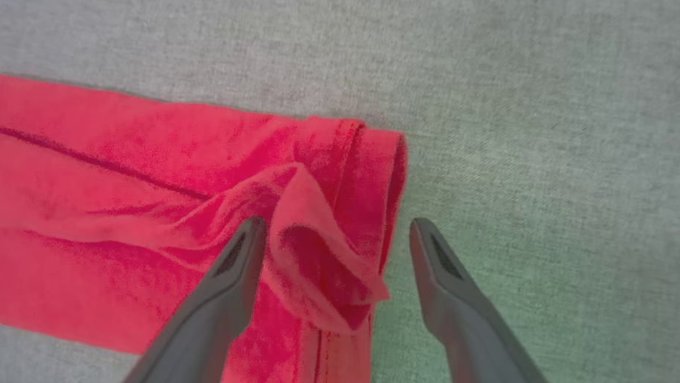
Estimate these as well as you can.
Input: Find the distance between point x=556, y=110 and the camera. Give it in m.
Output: About 0.126 m.
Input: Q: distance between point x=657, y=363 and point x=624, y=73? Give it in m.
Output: About 0.097 m.
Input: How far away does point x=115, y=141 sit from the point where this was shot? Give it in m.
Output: About 0.140 m.
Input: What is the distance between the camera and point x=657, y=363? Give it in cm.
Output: About 11.5 cm.
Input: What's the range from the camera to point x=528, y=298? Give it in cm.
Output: About 12.3 cm.
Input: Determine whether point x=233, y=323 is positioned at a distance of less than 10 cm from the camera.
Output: Yes.
